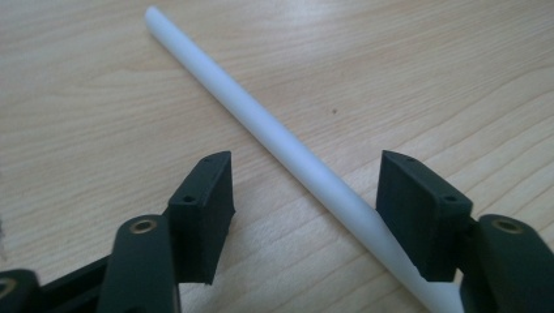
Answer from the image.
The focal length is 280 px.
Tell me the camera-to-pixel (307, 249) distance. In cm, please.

10.7cm

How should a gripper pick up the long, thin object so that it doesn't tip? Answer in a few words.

Grip it gently near its middle.

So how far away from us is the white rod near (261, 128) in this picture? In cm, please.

12.1cm

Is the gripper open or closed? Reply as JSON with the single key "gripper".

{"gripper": "open"}

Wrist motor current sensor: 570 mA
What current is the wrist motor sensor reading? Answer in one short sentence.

The wrist motor current sensor reads 570 mA.

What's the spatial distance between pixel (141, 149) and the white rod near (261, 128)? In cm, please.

5.5cm

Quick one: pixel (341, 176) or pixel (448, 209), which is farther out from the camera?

pixel (341, 176)

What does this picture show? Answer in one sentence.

A long white rod lies diagonally across a light wood-grain surface, with the black fingers of a gripper on either side in the foreground.

